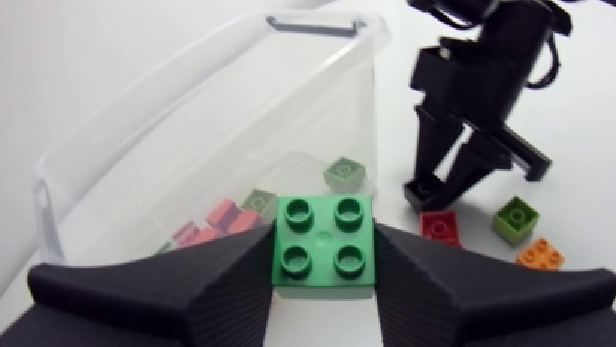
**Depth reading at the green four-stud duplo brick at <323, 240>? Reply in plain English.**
Maybe 100 mm.

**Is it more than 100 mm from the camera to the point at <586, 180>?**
yes

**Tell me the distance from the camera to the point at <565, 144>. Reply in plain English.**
Approximately 305 mm.

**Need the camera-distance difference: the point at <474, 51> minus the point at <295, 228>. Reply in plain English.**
Around 119 mm deeper.

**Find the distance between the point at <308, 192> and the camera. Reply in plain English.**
Maybe 254 mm.

